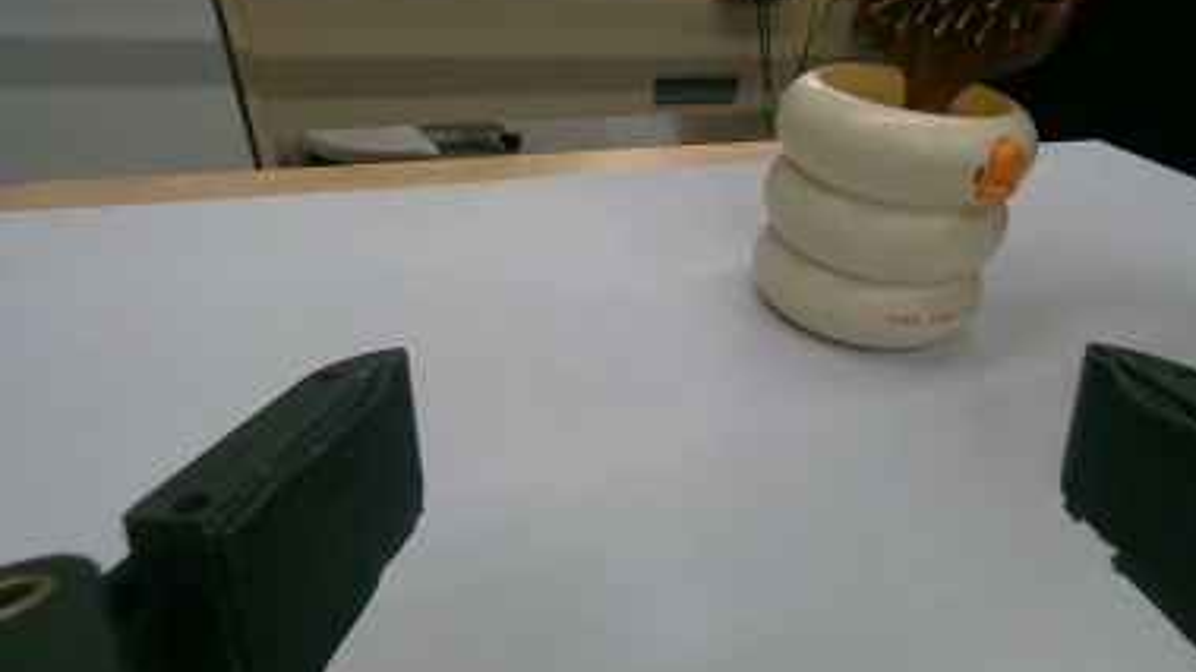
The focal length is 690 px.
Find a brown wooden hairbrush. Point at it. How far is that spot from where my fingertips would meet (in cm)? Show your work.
Where the fingertips would meet: pixel (728, 376), depth: about 11.4 cm
Brown wooden hairbrush: pixel (964, 14), depth: about 25.5 cm
Ahead = object depth - fingertip depth = 25.5 - 11.4 = 14.1 cm
Right of the fingertips: about 10.0 cm
Down from the fingertips: about -12.6 cm
Total distance = sqrt(ahead^2 + right^2 + down^2) = sqrt(14.1^2 + 10.0^2 + (-12.6)^2) = 21.4 cm
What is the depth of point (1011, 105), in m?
0.27
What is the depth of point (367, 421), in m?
0.07
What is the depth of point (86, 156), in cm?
111.9
